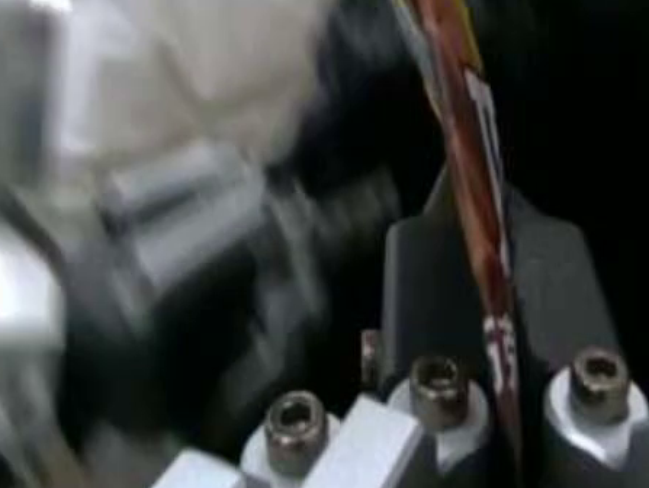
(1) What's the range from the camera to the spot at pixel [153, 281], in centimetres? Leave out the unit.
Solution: 18.7
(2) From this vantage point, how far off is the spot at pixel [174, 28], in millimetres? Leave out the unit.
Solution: 549
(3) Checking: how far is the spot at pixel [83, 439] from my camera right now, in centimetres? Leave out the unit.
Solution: 20.2
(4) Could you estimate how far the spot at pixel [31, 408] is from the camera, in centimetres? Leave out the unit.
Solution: 19.4
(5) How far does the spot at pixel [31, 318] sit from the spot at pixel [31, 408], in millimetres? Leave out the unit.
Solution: 19
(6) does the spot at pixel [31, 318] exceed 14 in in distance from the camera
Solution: No.
